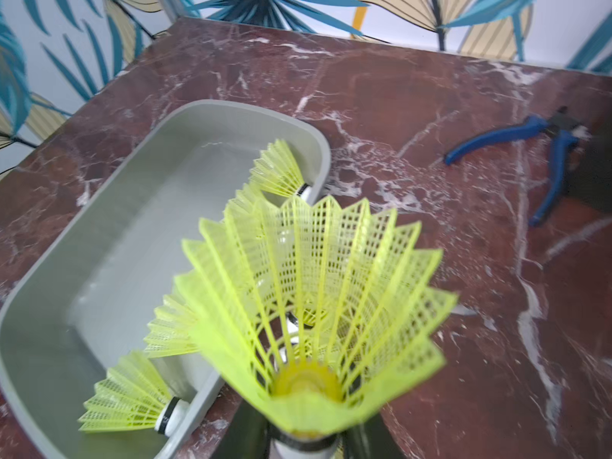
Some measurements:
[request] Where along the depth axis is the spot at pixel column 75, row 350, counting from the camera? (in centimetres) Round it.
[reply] 29 centimetres.
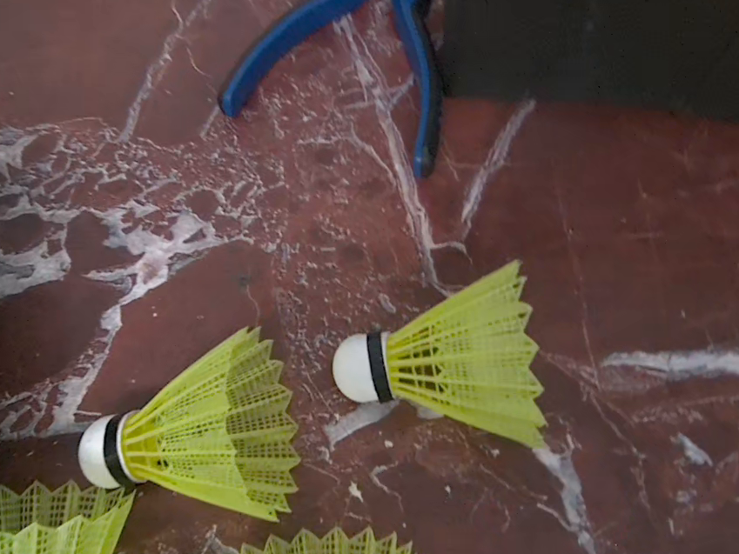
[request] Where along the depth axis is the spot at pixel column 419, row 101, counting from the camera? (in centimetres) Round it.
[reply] 31 centimetres.
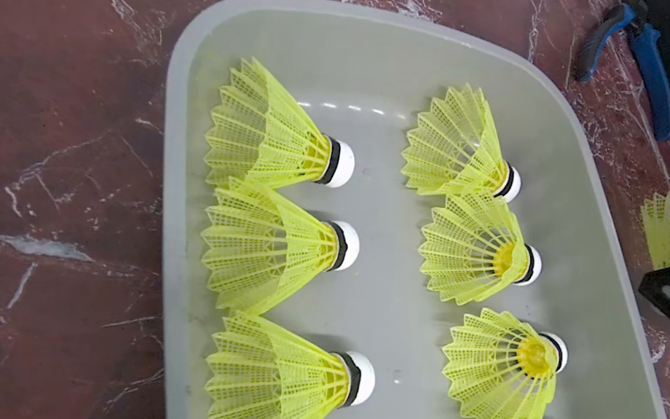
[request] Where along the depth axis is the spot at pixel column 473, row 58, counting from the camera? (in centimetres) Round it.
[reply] 31 centimetres.
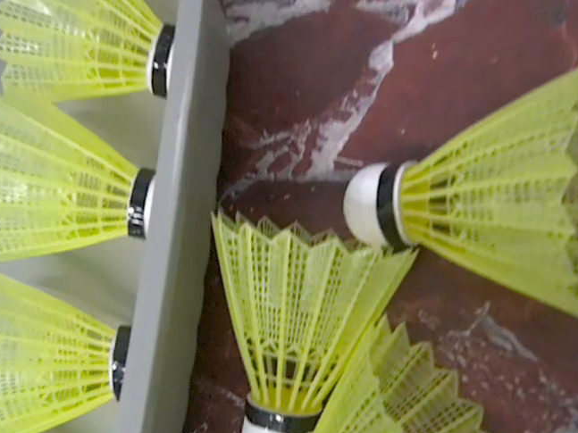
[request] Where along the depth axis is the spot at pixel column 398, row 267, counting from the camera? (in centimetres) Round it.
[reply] 18 centimetres.
